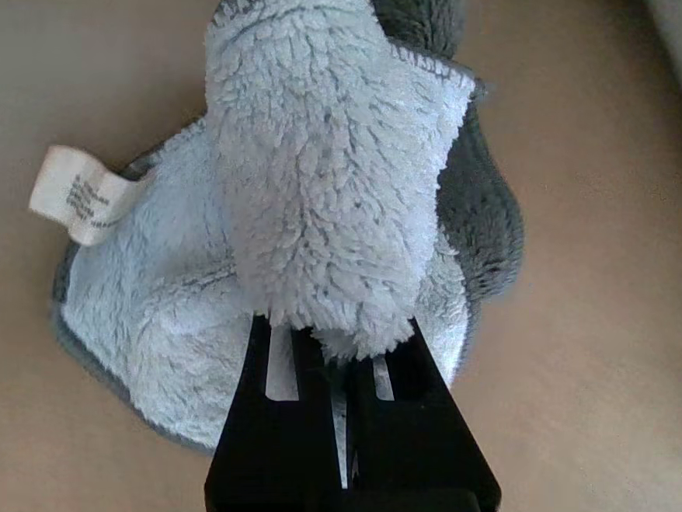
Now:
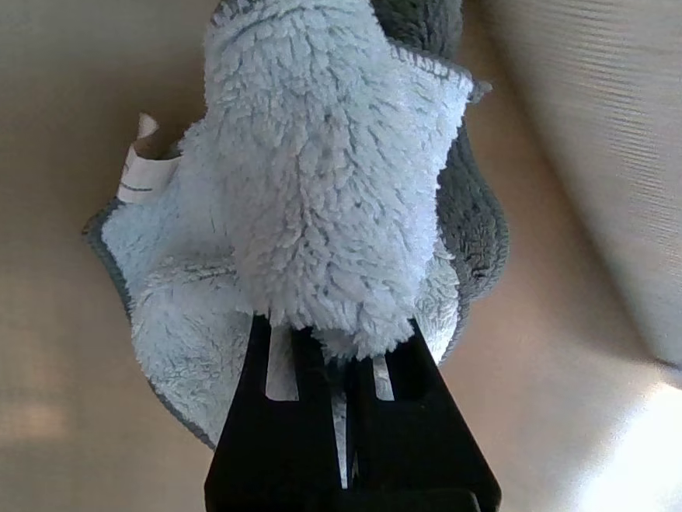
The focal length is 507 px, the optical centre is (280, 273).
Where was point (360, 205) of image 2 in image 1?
moved
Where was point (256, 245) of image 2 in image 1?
moved
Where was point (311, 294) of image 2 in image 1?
moved
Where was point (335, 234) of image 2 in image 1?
moved
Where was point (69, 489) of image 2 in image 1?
out of view
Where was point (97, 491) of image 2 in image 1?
out of view
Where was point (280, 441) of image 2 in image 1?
on the gripper
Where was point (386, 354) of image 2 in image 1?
on the gripper
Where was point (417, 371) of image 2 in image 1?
on the gripper
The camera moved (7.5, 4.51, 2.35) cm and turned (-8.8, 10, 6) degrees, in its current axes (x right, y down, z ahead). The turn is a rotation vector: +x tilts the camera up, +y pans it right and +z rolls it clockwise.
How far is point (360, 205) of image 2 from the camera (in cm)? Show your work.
Same point in image 1: it moved, so can't triangulate
Depth ≈ 9.7 cm
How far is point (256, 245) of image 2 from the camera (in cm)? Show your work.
Same point in image 1: it moved, so can't triangulate
Depth ≈ 10.2 cm
